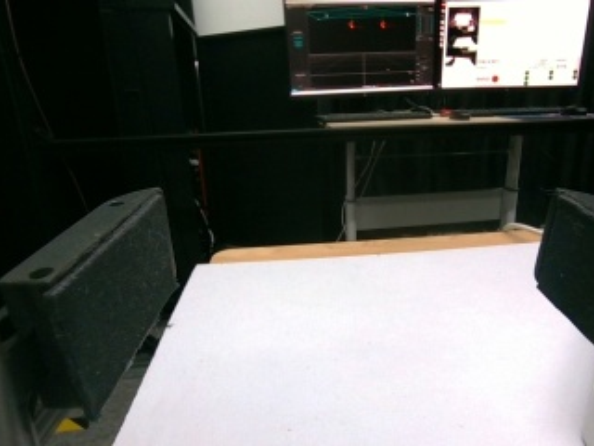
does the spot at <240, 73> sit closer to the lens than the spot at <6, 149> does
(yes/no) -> no
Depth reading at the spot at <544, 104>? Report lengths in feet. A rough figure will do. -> Estimated at 7 ft.
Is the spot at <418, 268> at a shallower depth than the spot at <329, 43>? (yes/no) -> yes
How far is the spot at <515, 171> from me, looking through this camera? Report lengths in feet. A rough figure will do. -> I'd estimate 6 ft.
